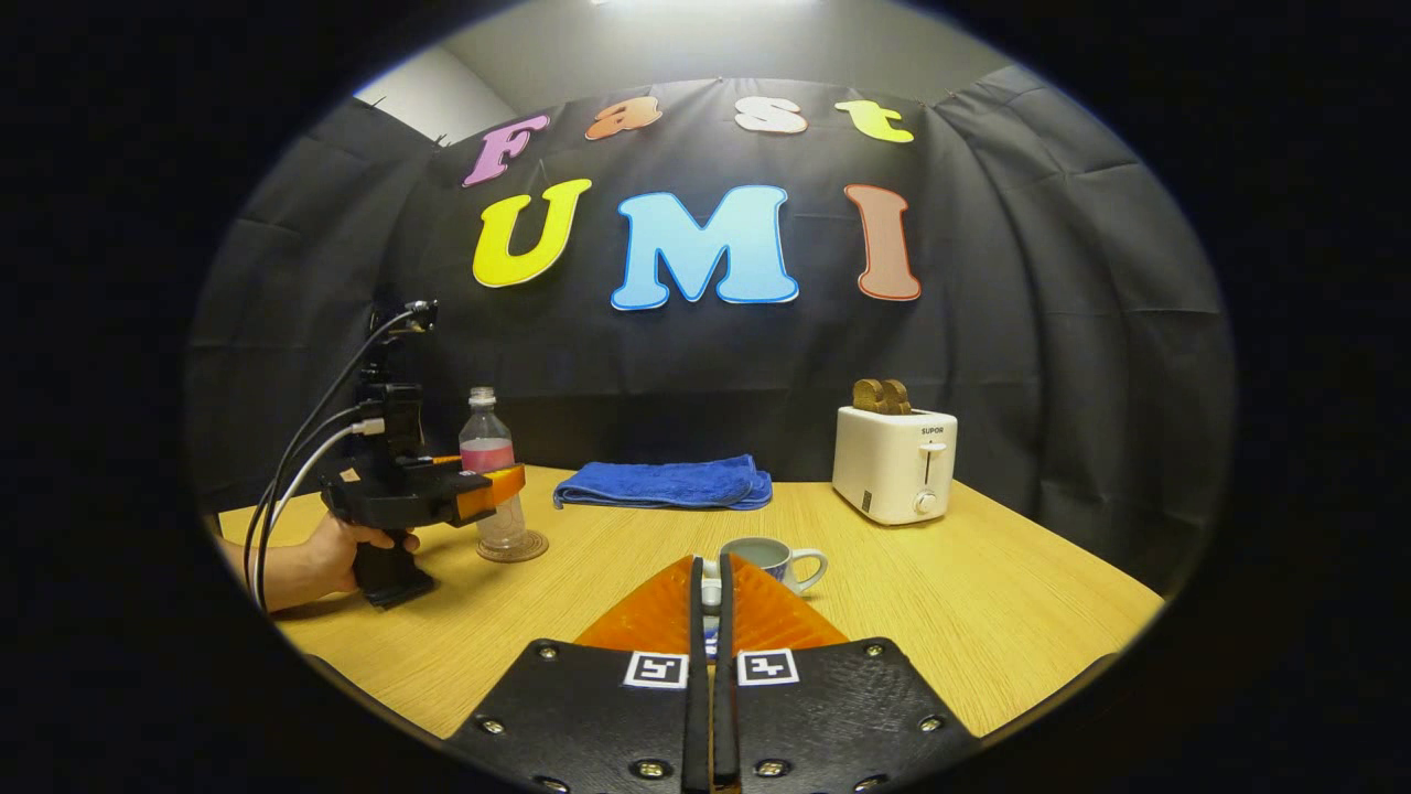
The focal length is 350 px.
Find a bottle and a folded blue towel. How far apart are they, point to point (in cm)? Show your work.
Bottle: pixel (491, 457), depth ≈ 30.1 cm
Folded blue towel: pixel (661, 483), depth ≈ 55.7 cm
Offset across the image ≈ 16.7 cm
Depth offset = 55.7 - 30.1 = 25.6 cm
Distance = √(offset across the image² + depth offset²) = √(16.7² + 25.6²) = 30.6 cm
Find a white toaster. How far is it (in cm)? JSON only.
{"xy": [895, 463], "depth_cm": 39.3}
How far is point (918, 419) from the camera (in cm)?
39.0
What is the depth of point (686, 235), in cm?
61.8
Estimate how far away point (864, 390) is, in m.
0.510
